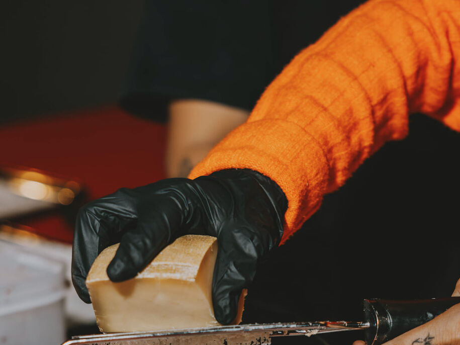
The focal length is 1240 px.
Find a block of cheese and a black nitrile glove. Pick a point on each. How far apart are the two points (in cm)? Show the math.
Block of cheese: at (158, 288), depth: about 73.9 cm
Black nitrile glove: at (178, 215), depth: about 75.4 cm
Gap across the image: about 4.6 cm
Depth gap = 75.4 - 73.9 = 1.5 cm
Total distance = sqrt(gap across the image^2 + depth gap^2) = sqrt(4.6^2 + 1.5^2) = 4.8 cm
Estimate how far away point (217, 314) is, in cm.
74.9
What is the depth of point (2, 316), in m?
0.989
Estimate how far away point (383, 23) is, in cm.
92.3
